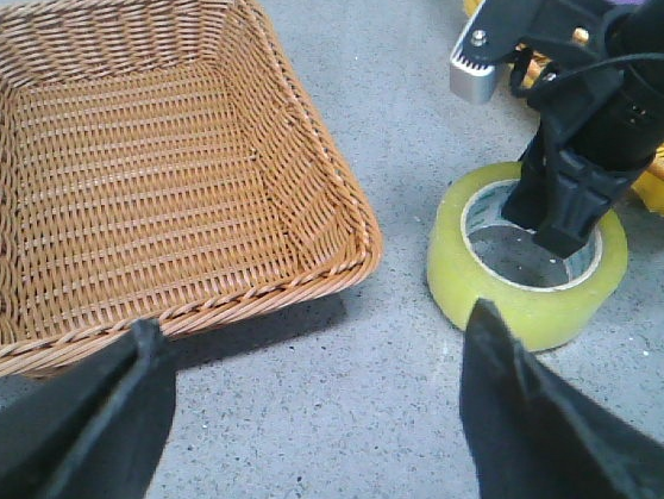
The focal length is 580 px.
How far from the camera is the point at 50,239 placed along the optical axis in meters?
0.379

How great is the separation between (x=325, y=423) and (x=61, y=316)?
0.165 metres

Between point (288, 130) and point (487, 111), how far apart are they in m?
0.212

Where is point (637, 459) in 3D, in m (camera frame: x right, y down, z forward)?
(0.036, 0.025, 0.070)

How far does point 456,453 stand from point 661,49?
0.220 metres

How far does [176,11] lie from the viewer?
493 mm

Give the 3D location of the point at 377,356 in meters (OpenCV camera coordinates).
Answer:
(0.028, 0.065, 0.356)

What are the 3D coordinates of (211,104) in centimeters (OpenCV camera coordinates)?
(-10.1, -12.1, 48.4)

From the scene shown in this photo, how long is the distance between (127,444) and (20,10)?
1.567 ft

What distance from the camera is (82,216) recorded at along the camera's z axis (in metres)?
0.394

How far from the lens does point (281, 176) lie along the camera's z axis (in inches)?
16.22

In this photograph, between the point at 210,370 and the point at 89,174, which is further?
the point at 89,174

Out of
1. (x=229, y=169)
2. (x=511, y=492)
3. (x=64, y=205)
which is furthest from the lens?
(x=229, y=169)

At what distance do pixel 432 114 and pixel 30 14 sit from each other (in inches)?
13.35

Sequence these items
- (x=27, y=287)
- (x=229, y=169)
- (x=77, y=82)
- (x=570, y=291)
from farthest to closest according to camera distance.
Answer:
(x=77, y=82)
(x=229, y=169)
(x=27, y=287)
(x=570, y=291)

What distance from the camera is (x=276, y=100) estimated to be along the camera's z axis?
426mm

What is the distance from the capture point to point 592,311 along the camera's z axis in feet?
1.103

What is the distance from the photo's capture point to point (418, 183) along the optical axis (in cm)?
45.9

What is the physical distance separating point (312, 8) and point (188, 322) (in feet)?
1.488

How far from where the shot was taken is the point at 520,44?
276mm

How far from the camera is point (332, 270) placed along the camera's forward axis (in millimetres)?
315

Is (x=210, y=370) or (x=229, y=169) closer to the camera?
(x=210, y=370)

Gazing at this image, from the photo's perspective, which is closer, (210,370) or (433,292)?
(210,370)
